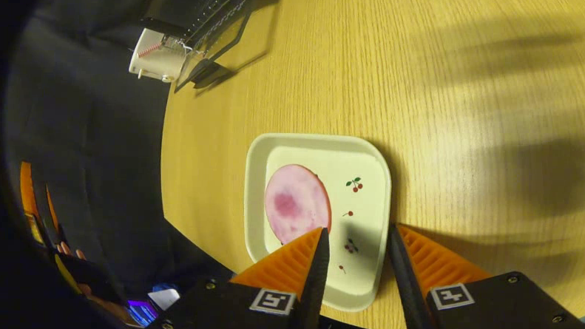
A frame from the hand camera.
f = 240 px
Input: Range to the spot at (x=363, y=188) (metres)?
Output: The depth is 0.157m.
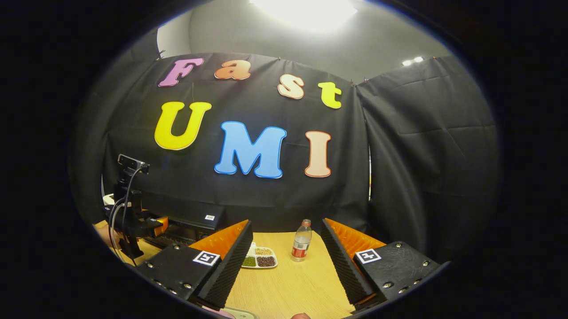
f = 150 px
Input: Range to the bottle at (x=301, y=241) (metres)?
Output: The depth is 0.419m.
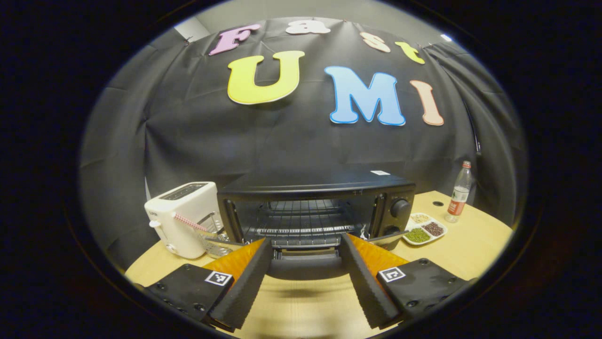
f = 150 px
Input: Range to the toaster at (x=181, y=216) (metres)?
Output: The depth is 0.223m.
